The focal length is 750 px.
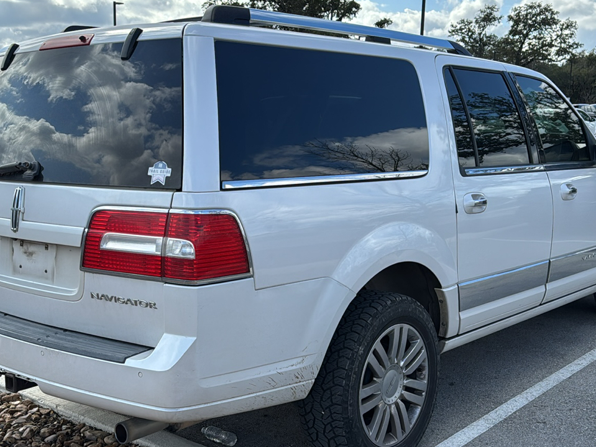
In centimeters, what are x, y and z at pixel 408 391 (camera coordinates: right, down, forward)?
(52, 79, 353)

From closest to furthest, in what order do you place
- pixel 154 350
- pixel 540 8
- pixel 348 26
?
1. pixel 154 350
2. pixel 348 26
3. pixel 540 8

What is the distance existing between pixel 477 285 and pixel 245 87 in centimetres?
182

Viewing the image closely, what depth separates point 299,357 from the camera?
2.94 meters

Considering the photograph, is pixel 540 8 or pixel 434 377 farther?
pixel 540 8

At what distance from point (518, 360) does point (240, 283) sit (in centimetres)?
293

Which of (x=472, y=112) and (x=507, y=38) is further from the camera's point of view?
(x=507, y=38)

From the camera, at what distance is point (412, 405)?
3.58 m

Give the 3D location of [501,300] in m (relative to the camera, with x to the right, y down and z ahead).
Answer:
(1.15, 0.44, 4.23)

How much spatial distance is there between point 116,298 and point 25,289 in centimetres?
57

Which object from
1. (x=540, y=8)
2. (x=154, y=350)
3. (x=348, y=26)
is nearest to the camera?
(x=154, y=350)

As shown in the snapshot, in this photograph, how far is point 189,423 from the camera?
280cm

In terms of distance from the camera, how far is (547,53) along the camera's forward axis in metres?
61.6

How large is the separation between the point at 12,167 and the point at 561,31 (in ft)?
210

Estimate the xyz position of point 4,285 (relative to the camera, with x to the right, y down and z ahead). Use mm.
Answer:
(-1255, 266, 3177)

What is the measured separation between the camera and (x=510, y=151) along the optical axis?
4.31m

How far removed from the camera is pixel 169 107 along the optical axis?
273cm

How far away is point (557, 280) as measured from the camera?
4782 mm

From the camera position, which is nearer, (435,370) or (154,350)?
(154,350)

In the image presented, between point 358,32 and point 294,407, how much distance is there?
2.01 metres

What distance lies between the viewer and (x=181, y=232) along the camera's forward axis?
2.60 meters

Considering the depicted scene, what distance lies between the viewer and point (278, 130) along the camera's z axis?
2.97 metres

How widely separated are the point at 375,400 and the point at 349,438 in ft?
0.83
